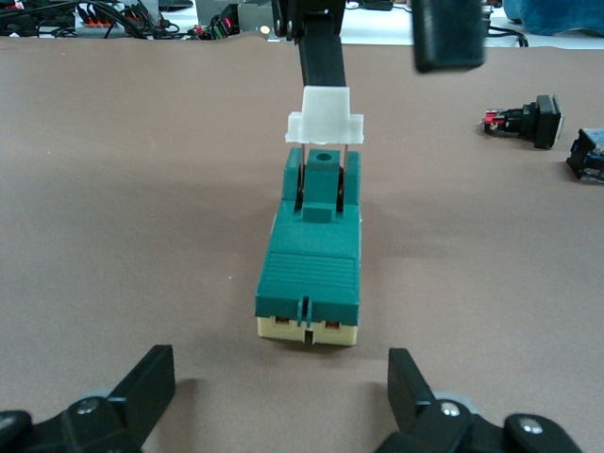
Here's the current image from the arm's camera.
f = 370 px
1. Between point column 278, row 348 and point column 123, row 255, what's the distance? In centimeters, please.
11.2
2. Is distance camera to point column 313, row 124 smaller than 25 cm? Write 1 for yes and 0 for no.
1
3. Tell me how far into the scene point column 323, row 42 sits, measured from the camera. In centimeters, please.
19.2
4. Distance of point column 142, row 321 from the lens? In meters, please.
0.175
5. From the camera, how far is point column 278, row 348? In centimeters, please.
16.4
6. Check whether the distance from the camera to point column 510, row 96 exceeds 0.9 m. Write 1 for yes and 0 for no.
0
